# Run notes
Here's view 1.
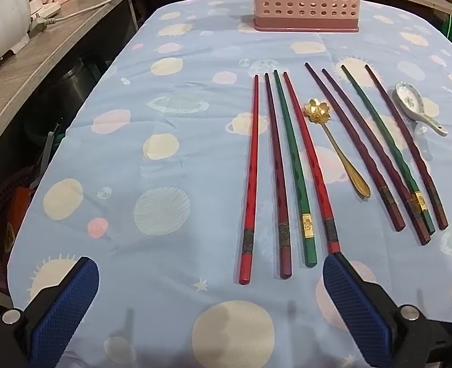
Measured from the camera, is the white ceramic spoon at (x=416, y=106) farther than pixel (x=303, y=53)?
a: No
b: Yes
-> a: No
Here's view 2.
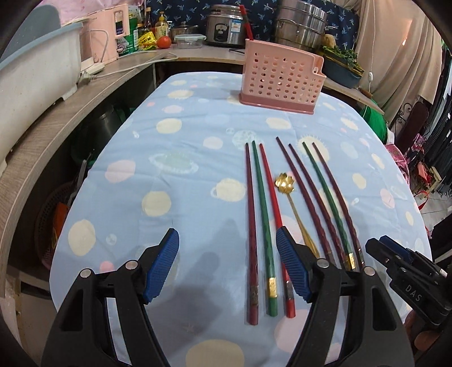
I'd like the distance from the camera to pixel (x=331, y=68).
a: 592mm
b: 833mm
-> a: 592mm
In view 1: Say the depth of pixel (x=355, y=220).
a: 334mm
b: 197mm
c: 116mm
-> b: 197mm
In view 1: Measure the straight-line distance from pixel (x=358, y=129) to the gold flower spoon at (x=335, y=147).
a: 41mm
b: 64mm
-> a: 41mm
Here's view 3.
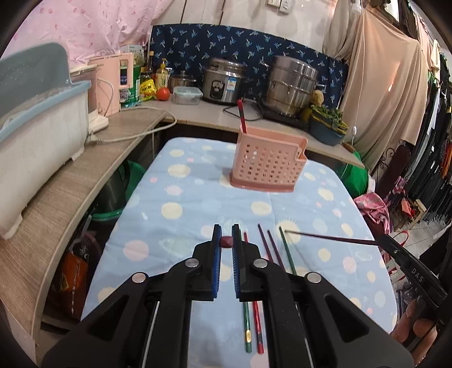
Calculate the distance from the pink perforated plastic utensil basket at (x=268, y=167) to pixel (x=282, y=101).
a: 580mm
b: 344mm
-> a: 580mm
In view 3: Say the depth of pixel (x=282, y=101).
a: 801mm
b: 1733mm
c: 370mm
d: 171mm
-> a: 801mm
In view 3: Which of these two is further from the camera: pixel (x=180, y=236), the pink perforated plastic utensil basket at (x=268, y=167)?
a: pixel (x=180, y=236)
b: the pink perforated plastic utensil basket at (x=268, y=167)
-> b: the pink perforated plastic utensil basket at (x=268, y=167)
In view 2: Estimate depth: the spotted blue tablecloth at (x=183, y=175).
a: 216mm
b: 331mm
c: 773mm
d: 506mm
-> a: 216mm
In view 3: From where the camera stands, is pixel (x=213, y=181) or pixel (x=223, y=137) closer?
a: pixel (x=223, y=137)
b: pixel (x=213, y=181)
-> b: pixel (x=213, y=181)
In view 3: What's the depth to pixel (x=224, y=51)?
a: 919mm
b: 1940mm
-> a: 919mm
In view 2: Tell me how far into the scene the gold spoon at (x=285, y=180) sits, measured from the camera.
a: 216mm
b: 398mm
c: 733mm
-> a: 216mm
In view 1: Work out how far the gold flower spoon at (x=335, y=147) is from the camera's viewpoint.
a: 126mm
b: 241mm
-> b: 241mm
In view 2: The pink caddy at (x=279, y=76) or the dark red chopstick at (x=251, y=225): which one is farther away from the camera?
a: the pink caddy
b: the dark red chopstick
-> a: the pink caddy
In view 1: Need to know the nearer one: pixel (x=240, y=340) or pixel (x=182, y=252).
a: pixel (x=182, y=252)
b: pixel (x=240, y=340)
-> b: pixel (x=240, y=340)
